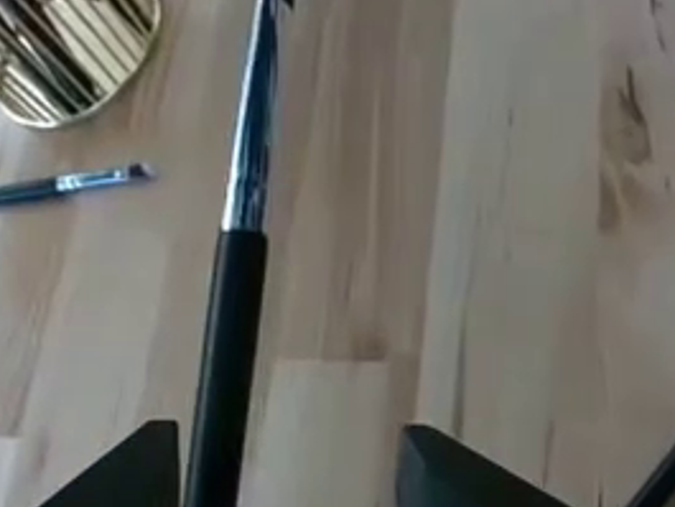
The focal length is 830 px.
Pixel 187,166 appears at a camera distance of 29.0 cm.
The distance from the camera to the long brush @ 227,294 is 12.2 cm.
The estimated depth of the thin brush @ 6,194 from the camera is 31.0 cm.
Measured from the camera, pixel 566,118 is 25.1 cm away.
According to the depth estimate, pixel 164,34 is 32.3 cm from the camera.
